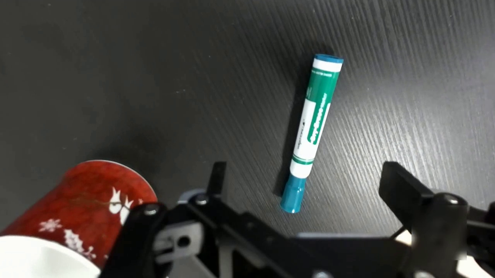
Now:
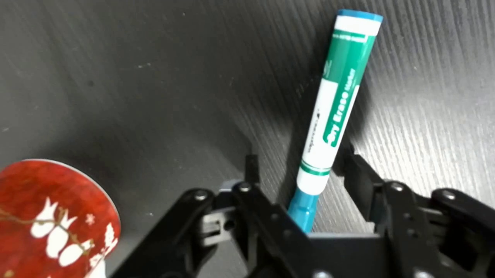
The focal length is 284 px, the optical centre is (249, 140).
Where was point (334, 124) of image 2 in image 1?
[314, 129]
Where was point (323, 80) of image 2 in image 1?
[306, 100]
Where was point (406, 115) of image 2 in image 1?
[364, 120]
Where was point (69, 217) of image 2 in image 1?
[128, 201]
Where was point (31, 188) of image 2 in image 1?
[100, 181]
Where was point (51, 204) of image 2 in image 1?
[116, 191]
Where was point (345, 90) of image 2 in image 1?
[320, 107]
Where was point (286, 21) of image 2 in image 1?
[280, 60]
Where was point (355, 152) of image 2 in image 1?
[331, 146]
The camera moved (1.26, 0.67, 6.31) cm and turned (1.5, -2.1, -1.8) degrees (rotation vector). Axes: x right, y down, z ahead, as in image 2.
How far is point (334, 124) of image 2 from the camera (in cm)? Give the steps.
In image 1: (314, 129)
Lens distortion: small
With the camera's turn undone = (314, 129) rotated by (-1.5, 2.1, 1.8) degrees = (325, 139)
Disparity in y = 139 − 124 = 15 px
Pixels from centre = 139 − 140 = -1 px
Depth = (focal length × move down − pixels from centre × move ahead) / disparity = (284 × 0.67 − (-1) × 6.31) / 15 = (190.28 − (-6.31)) / 15 = 196.59 / 15 = 13.1 cm
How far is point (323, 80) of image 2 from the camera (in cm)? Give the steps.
In image 1: (306, 100)
Lens distortion: small
With the camera's turn undone = (306, 100) rotated by (-1.5, 2.1, 1.8) degrees = (318, 109)
Disparity in y = 109 − 80 = 29 px
Pixels from centre = 109 − 140 = -31 px
Depth = (focal length × move down − pixels from centre × move ahead) / disparity = (284 × 0.67 − (-31) × 6.31) / 29 = (190.28 − (-195.61)) / 29 = 385.89 / 29 = 13.3 cm
